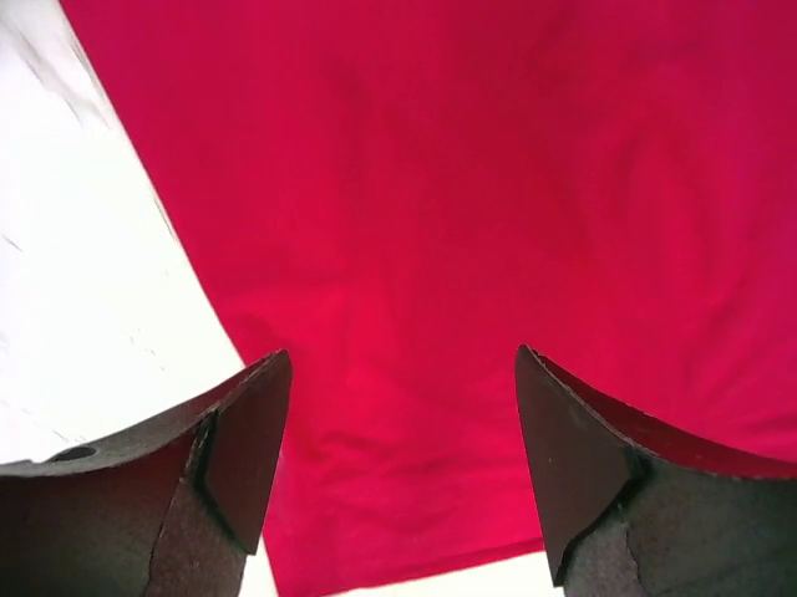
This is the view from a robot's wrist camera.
How much farther forward along the approach axis is the red cloth at (411, 189) than the fingertips?
Answer: About 0.146 m.
what sideways move puts the gripper in line with the red cloth at (411, 189)?
Answer: Approximately 0.005 m right.
